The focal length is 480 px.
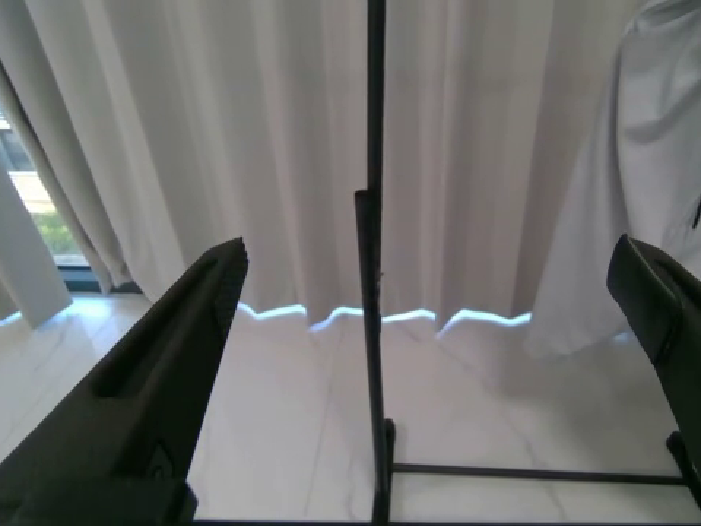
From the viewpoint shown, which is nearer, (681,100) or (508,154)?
(681,100)

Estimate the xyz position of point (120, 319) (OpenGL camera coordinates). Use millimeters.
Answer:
(-775, -193, -1670)

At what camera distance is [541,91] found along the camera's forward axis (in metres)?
1.16

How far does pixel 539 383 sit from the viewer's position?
1311 mm

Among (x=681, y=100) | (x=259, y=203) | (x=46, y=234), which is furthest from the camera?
(x=46, y=234)

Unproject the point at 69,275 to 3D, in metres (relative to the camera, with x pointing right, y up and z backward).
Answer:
(-1.012, -0.046, -1.793)

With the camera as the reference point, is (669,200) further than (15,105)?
No

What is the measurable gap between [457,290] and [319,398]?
55.6 cm

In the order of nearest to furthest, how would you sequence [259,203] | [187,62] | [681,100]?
[681,100]
[187,62]
[259,203]

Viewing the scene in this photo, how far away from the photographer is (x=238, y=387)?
4.532 feet

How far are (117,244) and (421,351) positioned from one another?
1.06m

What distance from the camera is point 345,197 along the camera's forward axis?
1.41 metres

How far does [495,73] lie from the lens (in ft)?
3.83

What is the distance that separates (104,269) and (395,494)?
1.24 meters

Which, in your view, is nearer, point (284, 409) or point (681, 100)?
point (681, 100)

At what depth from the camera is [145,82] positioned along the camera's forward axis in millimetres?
1268

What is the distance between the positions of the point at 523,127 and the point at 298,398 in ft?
3.15

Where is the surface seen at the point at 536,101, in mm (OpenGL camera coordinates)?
(481, 415, -1176)

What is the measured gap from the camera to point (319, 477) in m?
1.13

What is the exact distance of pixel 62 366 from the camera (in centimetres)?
150.5

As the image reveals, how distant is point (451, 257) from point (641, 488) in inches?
30.26

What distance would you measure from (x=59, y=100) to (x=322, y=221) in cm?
79.2

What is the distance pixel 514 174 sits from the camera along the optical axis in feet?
4.21
